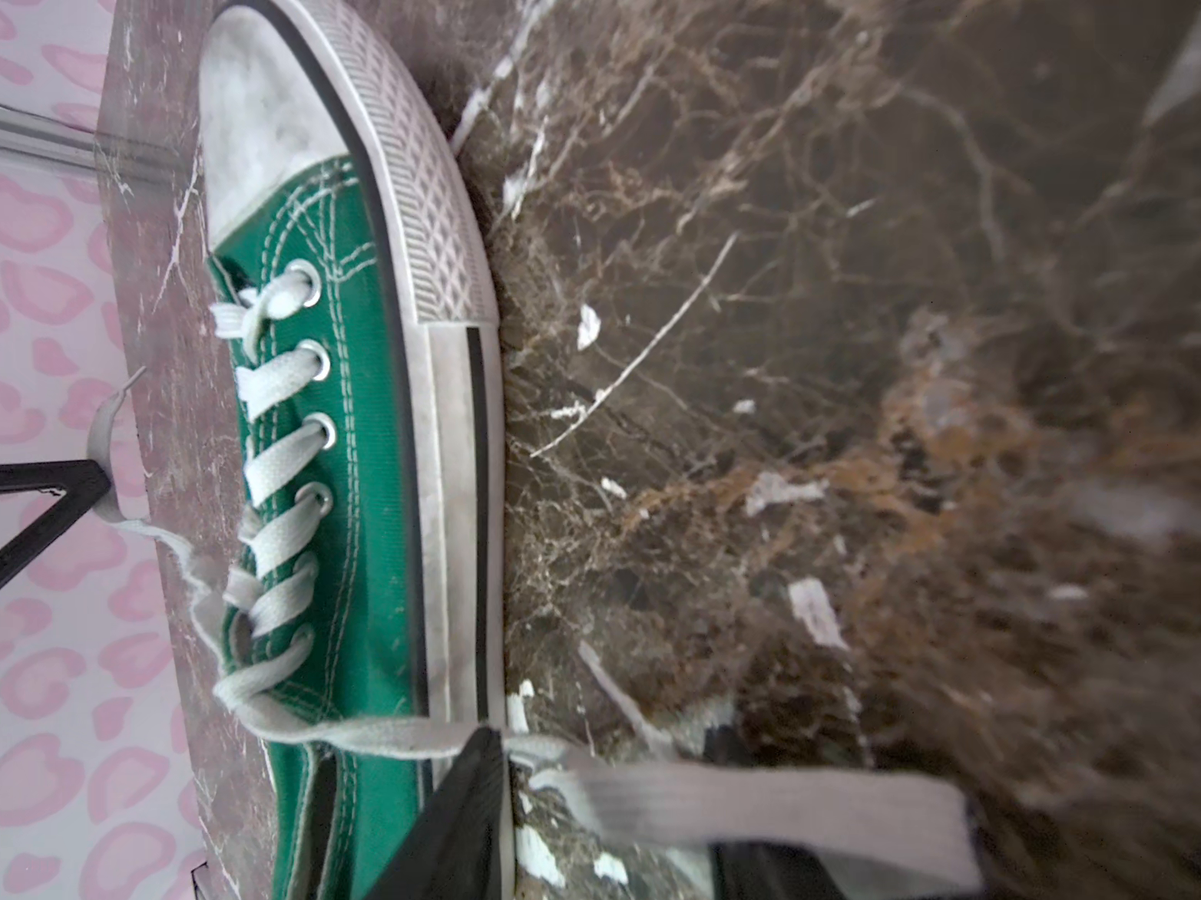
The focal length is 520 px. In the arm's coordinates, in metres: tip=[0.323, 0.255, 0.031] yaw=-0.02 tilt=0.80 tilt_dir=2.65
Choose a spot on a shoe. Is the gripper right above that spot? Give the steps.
Shoe: pixel (354, 318)
Where the gripper would land: (660, 706)
Error right in the picture ≈ -0.064 m
Error up in the picture ≈ 0.078 m
Picture right, in the arm's axes = (cos(yaw), sin(yaw)) = (cos(-0.02), sin(-0.02)) = (1.000, -0.020)
Picture up, in the arm's axes = (-sin(yaw), cos(yaw)) = (0.020, 1.000)
Move = error right * picture right + error up * picture up = -0.064 * (1.000, -0.020) + 0.078 * (0.020, 1.000) = (-0.062, 0.079) m
New position = tip + move = (0.323, 0.255) + (-0.062, 0.079) = (0.261, 0.334) m
Length of the move = sqrt((-0.062)^2 + 0.079^2) = 0.100 m
Lined up (within 0.02 m)? 0.100 >= 0.02, so no
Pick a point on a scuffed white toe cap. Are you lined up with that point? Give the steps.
Scuffed white toe cap: pixel (267, 129)
Where the gripper would land: (660, 706)
Error right in the picture ≈ -0.081 m
Error up in the picture ≈ 0.117 m
Picture right, in the arm's axes = (cos(yaw), sin(yaw)) = (cos(-0.02), sin(-0.02)) = (1.000, -0.020)
Picture up, in the arm's axes = (-sin(yaw), cos(yaw)) = (0.020, 1.000)
Move = error right * picture right + error up * picture up = -0.081 * (1.000, -0.020) + 0.117 * (0.020, 1.000) = (-0.079, 0.119) m
New position = tip + move = (0.323, 0.255) + (-0.079, 0.119) = (0.244, 0.374) m
Length of the move = sqrt((-0.079)^2 + 0.119^2) = 0.143 m
Lined up (within 0.02 m)? 0.143 >= 0.02, so no
